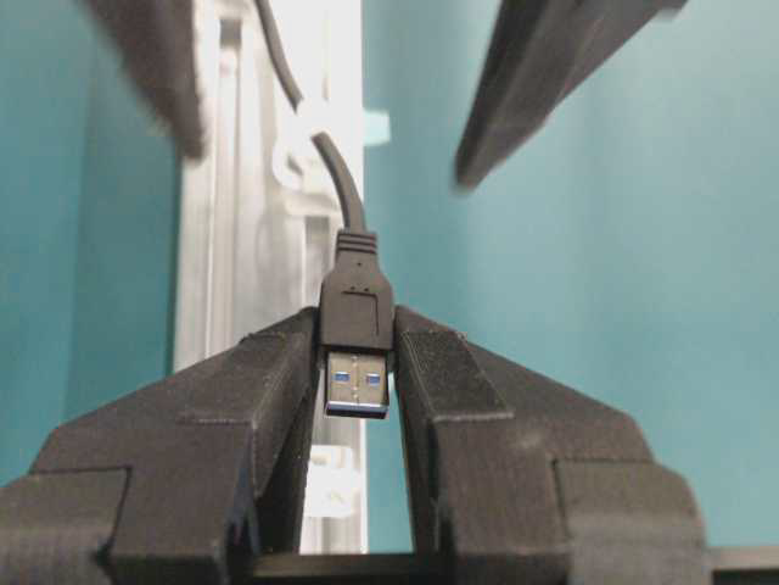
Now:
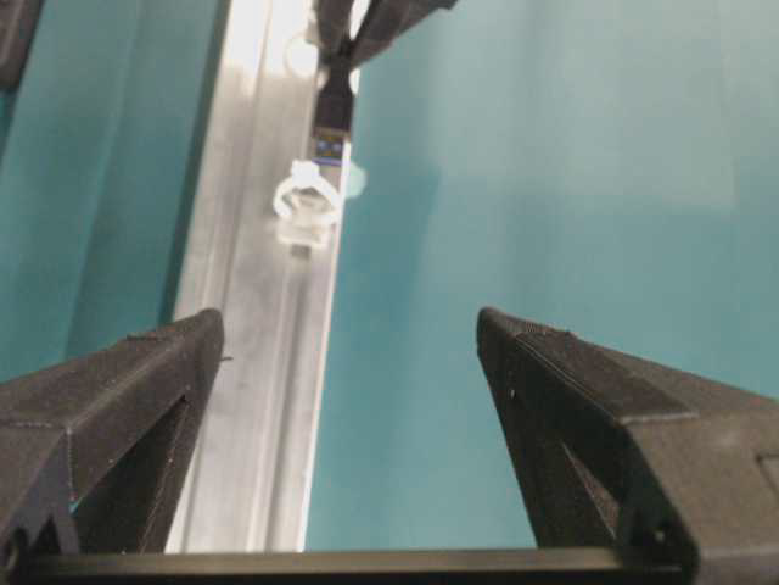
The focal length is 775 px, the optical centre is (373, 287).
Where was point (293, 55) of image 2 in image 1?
[274, 232]
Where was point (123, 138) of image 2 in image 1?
[79, 373]
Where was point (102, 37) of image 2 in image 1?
[37, 237]
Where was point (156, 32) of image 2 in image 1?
[102, 217]
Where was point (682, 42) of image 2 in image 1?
out of view
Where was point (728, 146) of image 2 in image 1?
out of view
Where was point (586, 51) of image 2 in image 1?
[665, 128]
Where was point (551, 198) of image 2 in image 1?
[648, 350]
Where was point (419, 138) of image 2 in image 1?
[458, 298]
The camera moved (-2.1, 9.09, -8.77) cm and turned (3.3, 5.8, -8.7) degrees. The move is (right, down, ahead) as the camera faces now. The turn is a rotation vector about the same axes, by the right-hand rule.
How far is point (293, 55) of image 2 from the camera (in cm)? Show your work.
In image 1: (274, 232)
Lens distortion: small
Without the rotation = (274, 232) rotated by (-3.3, -5.8, 8.7) degrees = (200, 255)
Shift in y = 255 - 55 = 200 px
Pixels from centre = 255 - 287 = -32 px
Depth = (focal length × move down - pixels from centre × move ahead) / shift = (775 × 9.09 - (-32) × (-8.77)) / 200 = (7044.75 - 280.64) / 200 = 6764.11 / 200 = 33.8 cm
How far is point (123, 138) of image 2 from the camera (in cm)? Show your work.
In image 1: (79, 373)
Lens distortion: small
Without the rotation = (79, 373) rotated by (-3.3, -5.8, 8.7) degrees = (-31, 369)
Shift in y = 369 - 138 = 231 px
Pixels from centre = 369 - 287 = 82 px
Depth = (focal length × move down - pixels from centre × move ahead) / shift = (775 × 9.09 - 82 × (-8.77)) / 231 = (7044.75 - (-719.14)) / 231 = 7763.89 / 231 = 33.6 cm
